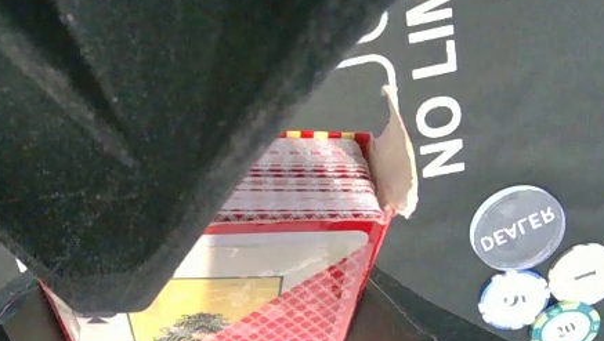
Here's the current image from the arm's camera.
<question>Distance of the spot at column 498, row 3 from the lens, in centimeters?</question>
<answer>30.6 centimeters</answer>
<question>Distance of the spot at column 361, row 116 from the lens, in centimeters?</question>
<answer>31.7 centimeters</answer>
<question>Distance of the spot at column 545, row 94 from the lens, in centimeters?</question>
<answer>32.5 centimeters</answer>
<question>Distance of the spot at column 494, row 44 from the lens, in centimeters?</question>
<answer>31.3 centimeters</answer>
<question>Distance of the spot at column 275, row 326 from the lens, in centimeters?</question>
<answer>12.4 centimeters</answer>
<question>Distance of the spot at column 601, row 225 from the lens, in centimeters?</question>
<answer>35.6 centimeters</answer>
